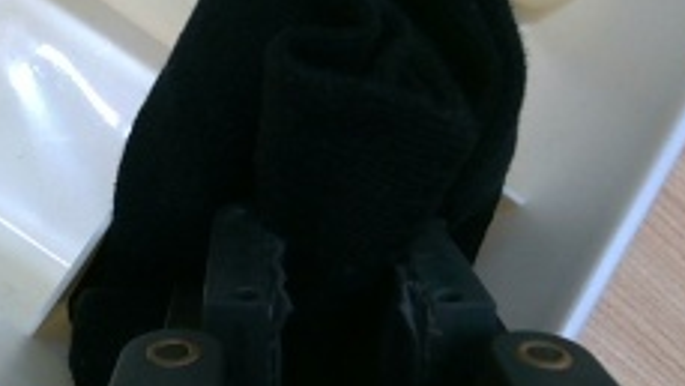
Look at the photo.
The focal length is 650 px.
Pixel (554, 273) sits 10 centimetres from the camera.
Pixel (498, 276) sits 9 centimetres from the camera.
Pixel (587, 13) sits 15 centimetres from the camera.
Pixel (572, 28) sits 16 centimetres from the camera.
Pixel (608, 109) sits 11 centimetres from the camera.
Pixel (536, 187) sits 11 centimetres from the camera.
